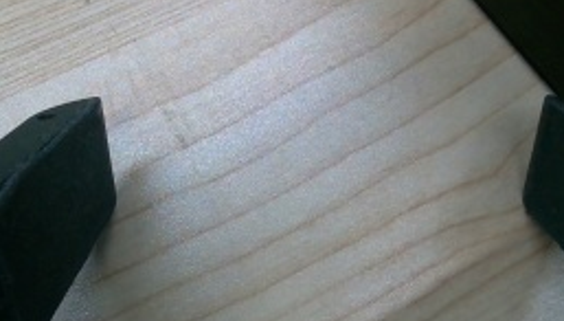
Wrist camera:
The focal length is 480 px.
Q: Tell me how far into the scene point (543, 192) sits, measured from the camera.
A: ~8.4 centimetres
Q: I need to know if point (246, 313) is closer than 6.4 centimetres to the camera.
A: no
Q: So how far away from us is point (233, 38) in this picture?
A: ~11.2 centimetres
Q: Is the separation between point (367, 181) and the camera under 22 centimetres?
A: yes
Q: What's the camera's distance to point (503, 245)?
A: ~9.4 centimetres
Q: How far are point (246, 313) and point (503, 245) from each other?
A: ~5.2 centimetres
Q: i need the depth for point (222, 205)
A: ~9.8 centimetres
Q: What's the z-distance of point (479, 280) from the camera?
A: ~9.2 centimetres
